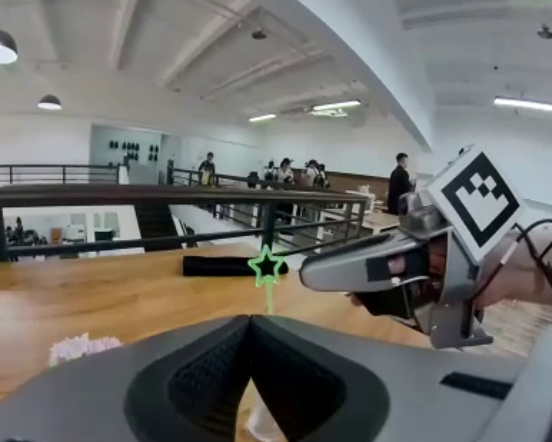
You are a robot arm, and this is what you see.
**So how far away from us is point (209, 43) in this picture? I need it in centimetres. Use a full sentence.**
From where the picture was taken, point (209, 43) is about 315.1 cm away.

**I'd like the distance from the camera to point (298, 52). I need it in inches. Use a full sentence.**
Seen from the camera, point (298, 52) lies at a depth of 130.5 in.

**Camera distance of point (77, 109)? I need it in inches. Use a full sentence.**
The camera is separated from point (77, 109) by 145.5 in.

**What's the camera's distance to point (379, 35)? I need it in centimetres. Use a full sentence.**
The range from the camera to point (379, 35) is 162.5 cm.

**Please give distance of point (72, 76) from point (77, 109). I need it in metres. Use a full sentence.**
The direct distance between point (72, 76) and point (77, 109) works out to 0.866 m.

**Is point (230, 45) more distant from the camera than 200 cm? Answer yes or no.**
Yes

